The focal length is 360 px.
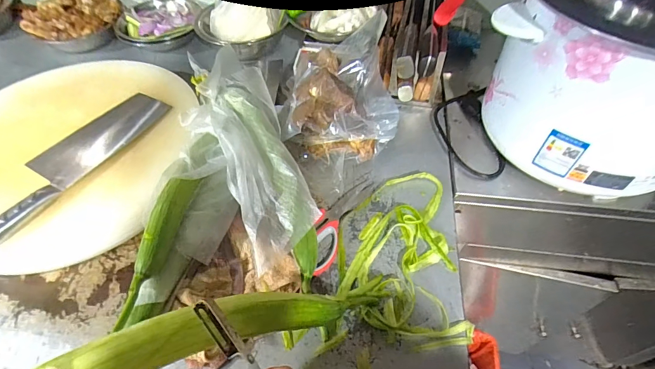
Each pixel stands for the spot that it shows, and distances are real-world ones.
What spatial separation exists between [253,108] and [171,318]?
349mm

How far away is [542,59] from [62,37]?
2.889 feet

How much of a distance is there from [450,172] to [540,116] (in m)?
0.144

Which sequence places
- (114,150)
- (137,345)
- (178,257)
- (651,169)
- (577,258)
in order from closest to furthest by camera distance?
(137,345)
(178,257)
(651,169)
(114,150)
(577,258)

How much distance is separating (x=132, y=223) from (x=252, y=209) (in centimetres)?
19.4

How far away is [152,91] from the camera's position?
62.4 centimetres

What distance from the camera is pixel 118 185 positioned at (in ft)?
1.692

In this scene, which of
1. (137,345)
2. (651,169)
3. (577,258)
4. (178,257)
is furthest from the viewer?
(577,258)

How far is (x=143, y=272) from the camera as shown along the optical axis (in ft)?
1.256

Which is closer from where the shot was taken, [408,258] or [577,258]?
[408,258]

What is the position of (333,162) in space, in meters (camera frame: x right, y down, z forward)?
(0.009, -0.033, 0.547)

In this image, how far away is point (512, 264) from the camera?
26.53 inches

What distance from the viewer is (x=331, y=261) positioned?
0.478 meters

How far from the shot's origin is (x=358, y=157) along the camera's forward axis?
1.848 feet

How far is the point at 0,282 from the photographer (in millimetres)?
465

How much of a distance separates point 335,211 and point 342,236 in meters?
0.042

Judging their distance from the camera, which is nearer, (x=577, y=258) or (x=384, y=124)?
(x=384, y=124)

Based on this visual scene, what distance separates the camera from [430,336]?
422mm

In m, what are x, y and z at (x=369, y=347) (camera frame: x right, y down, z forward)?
(0.048, 0.185, 0.414)

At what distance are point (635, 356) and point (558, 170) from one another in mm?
849

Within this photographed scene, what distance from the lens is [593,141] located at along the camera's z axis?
18.07 inches

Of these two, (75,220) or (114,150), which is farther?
(114,150)

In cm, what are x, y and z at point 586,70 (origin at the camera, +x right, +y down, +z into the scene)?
(28.1, -12.4, 40.3)
